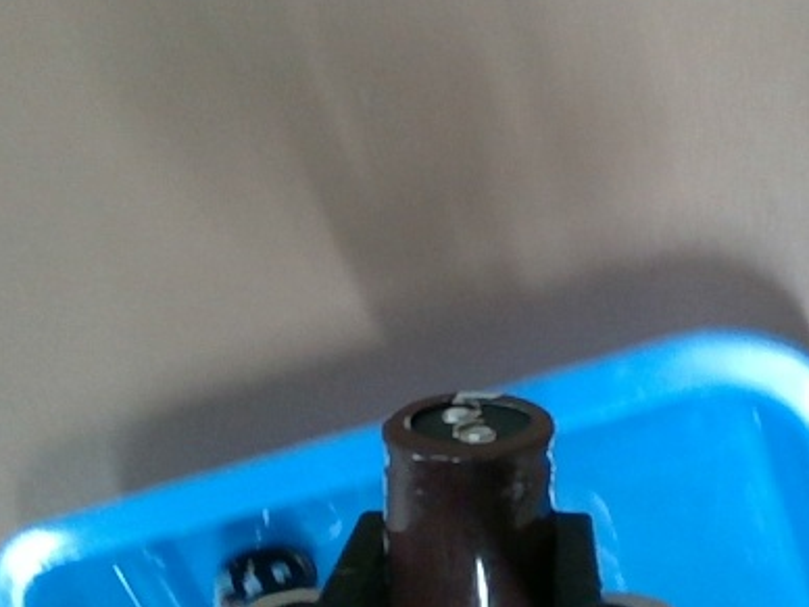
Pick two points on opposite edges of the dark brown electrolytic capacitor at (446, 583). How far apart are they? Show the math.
Physical span ≈ 2.4 cm
Edge pixels: (390, 583), (528, 583)
Apparent span = 528 - 390 = 138 px
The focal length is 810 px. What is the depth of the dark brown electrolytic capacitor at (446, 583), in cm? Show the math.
Distance = focal length * physical span / apparent span = 810 * 2.4 / 138 = 14.1 cm
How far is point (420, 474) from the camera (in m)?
0.128
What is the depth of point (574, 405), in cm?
19.7
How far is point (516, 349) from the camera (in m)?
0.231
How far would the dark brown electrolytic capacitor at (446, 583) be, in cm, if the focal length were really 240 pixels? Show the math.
Distance = focal length * physical span / apparent span = 240 * 2.4 / 138 = 4.2 cm
